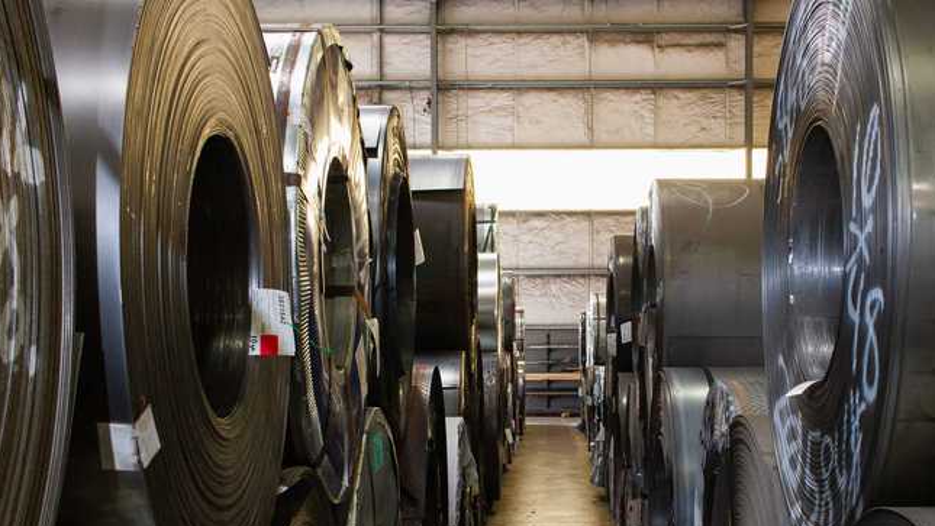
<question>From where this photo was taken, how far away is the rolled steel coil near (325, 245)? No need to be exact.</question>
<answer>4.2 meters.</answer>
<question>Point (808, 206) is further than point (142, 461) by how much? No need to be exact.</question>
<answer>1.1 meters.</answer>
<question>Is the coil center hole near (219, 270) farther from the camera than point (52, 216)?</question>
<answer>Yep.</answer>
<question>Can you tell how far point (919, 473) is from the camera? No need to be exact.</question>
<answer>3.1 meters.</answer>
